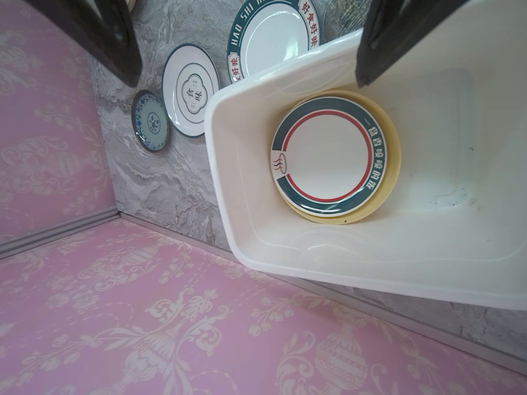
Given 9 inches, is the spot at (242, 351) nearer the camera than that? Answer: no
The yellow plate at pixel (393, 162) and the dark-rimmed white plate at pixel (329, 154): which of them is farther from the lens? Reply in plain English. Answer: The dark-rimmed white plate is further.
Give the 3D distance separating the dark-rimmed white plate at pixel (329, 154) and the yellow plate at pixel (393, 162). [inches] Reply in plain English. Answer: 3.6 inches
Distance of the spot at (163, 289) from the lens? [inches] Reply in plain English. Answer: 19.8 inches from the camera.
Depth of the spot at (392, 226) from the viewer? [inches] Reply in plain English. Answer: Depth: 13.3 inches.
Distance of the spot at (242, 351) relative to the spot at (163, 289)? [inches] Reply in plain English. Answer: It comes to 9.4 inches.
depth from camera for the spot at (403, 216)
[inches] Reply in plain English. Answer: 14.0 inches from the camera.
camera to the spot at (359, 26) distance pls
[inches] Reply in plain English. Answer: Roughly 13.2 inches.
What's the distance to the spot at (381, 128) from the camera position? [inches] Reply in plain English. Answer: Looks like 12.6 inches.
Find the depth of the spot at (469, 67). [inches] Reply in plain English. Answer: It's 11.8 inches away.
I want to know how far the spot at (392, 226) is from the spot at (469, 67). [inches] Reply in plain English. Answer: 8.2 inches
